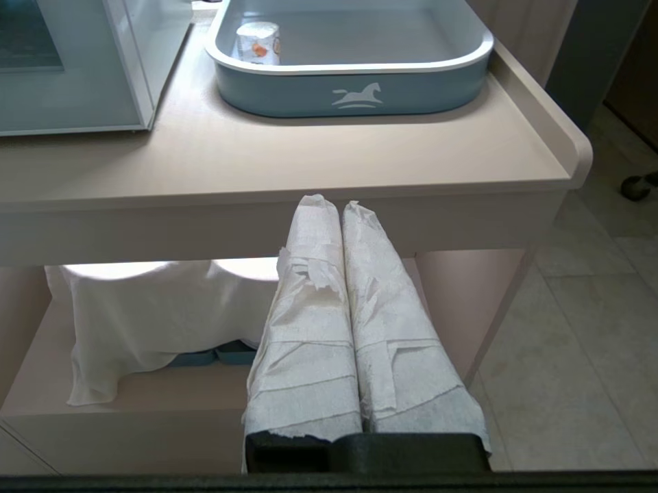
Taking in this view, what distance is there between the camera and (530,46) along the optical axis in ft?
3.39

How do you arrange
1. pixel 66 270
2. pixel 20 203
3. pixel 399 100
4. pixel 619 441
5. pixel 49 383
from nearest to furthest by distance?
1. pixel 20 203
2. pixel 399 100
3. pixel 66 270
4. pixel 49 383
5. pixel 619 441

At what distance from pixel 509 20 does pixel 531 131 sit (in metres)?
0.65

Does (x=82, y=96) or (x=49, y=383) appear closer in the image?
(x=82, y=96)

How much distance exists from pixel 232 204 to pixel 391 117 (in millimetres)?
212

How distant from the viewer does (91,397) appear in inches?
30.15

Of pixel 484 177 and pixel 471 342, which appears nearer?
pixel 484 177

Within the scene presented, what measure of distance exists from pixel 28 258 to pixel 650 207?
196.7 centimetres

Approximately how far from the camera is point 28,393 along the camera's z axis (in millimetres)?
770

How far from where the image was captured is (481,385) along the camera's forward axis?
3.989 ft

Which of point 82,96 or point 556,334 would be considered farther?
point 556,334

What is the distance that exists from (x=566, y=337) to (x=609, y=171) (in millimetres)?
880

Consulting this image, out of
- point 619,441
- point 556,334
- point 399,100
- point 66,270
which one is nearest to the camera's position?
point 399,100

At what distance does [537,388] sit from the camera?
1223 millimetres

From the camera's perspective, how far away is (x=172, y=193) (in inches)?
16.12

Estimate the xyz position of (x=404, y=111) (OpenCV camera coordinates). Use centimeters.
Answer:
(8.4, -15.2, 50.7)

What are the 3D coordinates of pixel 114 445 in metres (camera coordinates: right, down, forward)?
(-0.421, 0.391, 0.844)

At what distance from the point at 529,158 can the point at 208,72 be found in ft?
1.33

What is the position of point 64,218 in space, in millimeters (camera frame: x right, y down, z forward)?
(-260, -27, 421)

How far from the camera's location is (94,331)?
2.343 feet

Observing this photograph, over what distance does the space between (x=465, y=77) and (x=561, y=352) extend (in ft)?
3.50

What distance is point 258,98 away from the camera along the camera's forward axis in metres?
0.49

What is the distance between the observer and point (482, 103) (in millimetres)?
530
